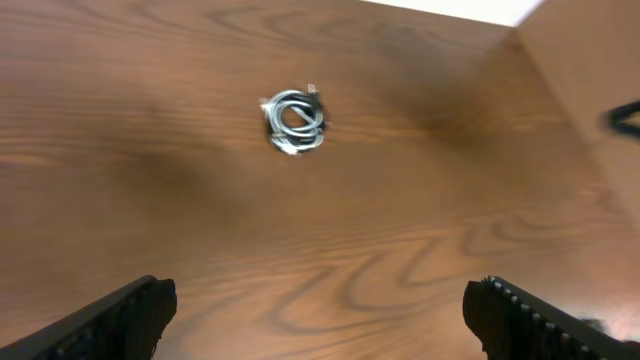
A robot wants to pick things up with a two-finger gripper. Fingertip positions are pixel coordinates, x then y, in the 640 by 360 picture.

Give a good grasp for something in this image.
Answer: [[287, 88], [297, 120]]

